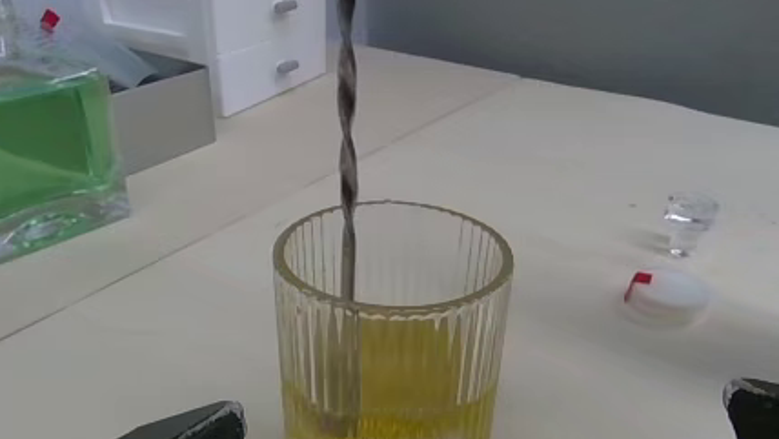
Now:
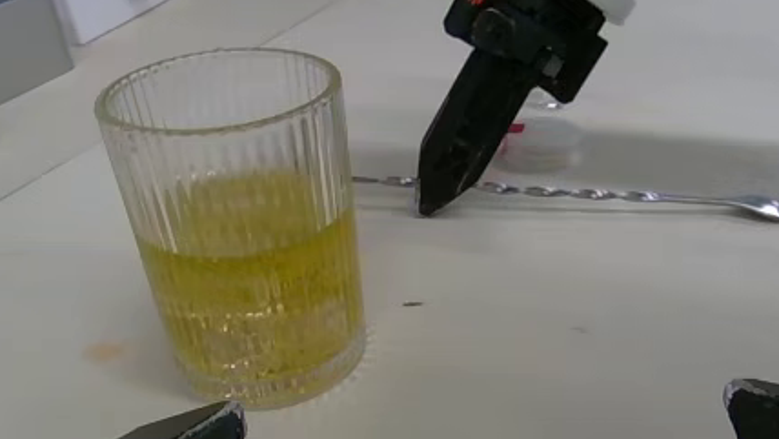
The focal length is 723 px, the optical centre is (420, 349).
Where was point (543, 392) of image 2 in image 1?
out of view
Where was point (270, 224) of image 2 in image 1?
[415, 392]
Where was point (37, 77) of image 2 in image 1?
[182, 146]
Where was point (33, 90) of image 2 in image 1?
[176, 157]
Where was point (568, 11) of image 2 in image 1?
moved
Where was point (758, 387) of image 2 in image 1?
on the gripper
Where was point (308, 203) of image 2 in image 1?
[455, 376]
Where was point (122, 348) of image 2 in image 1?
out of view
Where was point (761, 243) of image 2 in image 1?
out of view
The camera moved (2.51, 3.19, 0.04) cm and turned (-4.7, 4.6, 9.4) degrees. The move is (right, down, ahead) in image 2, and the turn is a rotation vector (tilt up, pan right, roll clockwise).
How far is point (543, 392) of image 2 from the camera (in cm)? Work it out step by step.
In image 1: out of view, so can't triangulate
Depth by eye ≈ 23.8 cm
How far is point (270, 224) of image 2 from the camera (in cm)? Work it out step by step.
In image 1: (415, 392)
Lens distortion: small
Corrected for the turn = (415, 392) rotated by (4.7, -4.6, -9.4) degrees = (359, 338)
Disparity in y = 338 - 224 = 114 px
Pixels from centre = 338 - 349 = -11 px
Depth = (focal length * move down - pixels from centre * move ahead) / disparity = (723 * 3.19 - (-11) * 0.04) / 114 = (2306.37 - (-0.44)) / 114 = 2306.81 / 114 = 20.2 cm
